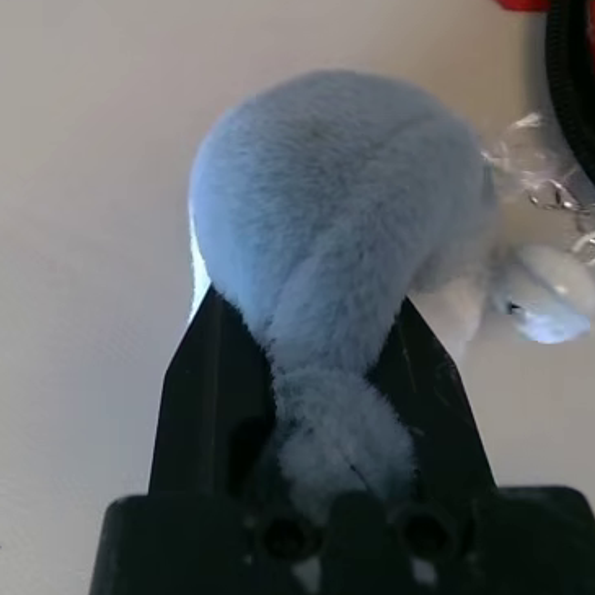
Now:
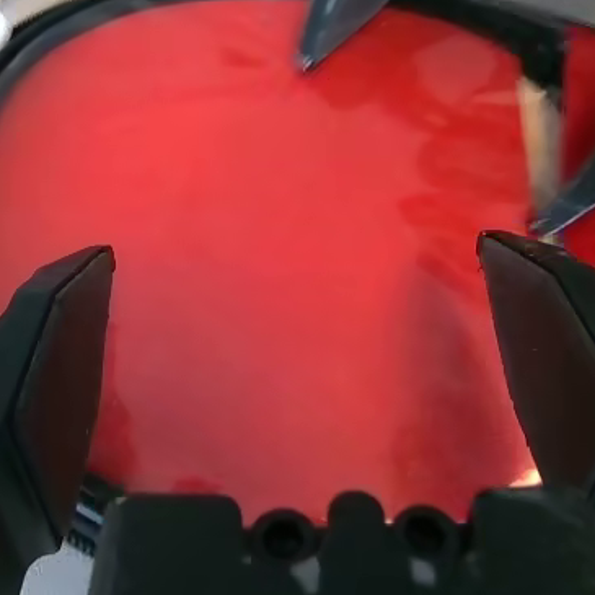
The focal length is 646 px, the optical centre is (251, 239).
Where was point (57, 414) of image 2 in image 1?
on the gripper
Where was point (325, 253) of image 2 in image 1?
out of view
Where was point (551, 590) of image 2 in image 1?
on the gripper
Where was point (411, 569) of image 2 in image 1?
on the gripper
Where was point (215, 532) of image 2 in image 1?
on the gripper
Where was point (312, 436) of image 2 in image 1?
out of view
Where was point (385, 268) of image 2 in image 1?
out of view
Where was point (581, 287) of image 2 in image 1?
on the gripper
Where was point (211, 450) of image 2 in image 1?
out of view
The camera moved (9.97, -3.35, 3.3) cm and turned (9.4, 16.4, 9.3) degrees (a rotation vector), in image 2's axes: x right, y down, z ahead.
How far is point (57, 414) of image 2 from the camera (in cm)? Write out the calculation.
Match in image 1: it moves with the camera, so can't triangulate
Depth: about 9.0 cm
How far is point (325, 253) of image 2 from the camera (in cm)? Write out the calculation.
Match in image 1: out of view, so can't triangulate
Depth: about 15.9 cm
